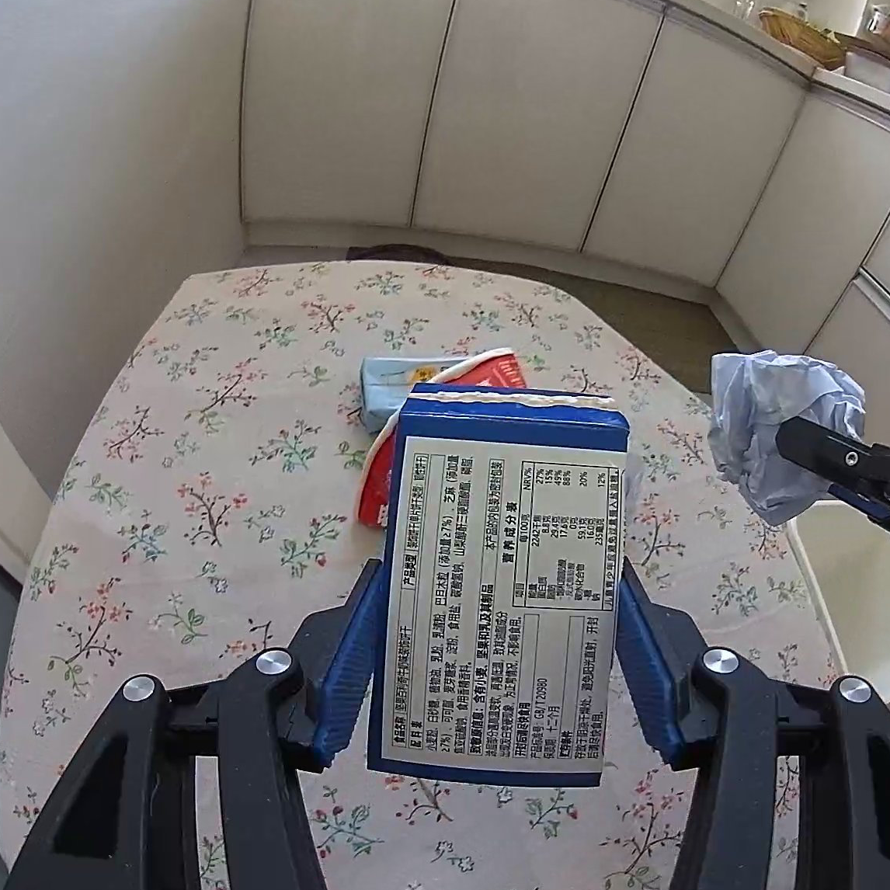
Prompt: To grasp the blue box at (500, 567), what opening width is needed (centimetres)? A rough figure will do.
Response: 5 centimetres

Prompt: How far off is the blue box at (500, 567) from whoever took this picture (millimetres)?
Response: 104 millimetres

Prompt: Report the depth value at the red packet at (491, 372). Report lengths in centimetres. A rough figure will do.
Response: 29 centimetres

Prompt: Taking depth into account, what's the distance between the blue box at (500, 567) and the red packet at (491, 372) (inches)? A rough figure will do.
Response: 8 inches

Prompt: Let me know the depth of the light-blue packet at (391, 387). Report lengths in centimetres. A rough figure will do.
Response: 34 centimetres

